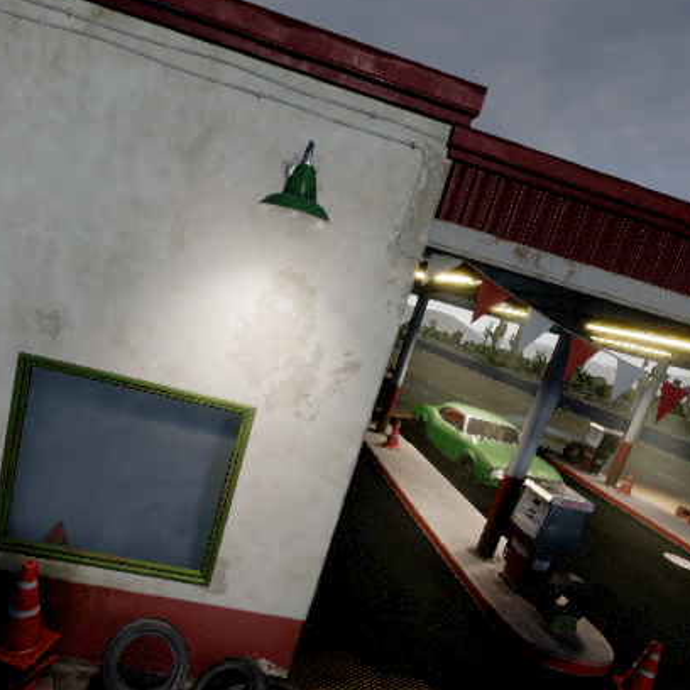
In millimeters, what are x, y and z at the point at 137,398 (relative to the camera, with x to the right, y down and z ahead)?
(-1563, 406, 3885)

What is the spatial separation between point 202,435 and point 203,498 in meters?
0.53

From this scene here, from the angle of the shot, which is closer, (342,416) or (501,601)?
(342,416)

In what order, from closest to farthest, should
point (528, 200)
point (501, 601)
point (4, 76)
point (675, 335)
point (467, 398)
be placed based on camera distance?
point (4, 76)
point (528, 200)
point (501, 601)
point (675, 335)
point (467, 398)

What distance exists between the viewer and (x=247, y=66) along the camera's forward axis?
3.69 meters

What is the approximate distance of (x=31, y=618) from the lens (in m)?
3.49

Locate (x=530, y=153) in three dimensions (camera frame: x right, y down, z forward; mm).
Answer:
(1245, -1293, 4121)

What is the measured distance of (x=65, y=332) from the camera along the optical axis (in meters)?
3.65

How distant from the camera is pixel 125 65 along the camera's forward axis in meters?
3.52

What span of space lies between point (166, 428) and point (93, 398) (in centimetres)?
58

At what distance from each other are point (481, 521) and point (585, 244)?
273 inches

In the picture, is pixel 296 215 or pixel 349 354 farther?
pixel 349 354

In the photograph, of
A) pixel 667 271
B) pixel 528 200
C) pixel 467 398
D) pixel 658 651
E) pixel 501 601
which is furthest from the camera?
pixel 467 398

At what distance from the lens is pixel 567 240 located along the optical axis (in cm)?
440

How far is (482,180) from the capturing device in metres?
4.19

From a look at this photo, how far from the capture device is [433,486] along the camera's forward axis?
11.3 meters

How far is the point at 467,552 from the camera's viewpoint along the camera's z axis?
8.47 m

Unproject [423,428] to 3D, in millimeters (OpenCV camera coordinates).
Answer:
(2144, 2436, 15484)

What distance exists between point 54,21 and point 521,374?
198 ft

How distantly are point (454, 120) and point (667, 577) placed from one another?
34.5ft

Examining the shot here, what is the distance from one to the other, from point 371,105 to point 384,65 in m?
0.24

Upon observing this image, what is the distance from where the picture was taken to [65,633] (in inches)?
156

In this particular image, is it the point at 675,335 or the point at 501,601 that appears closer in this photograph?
the point at 501,601
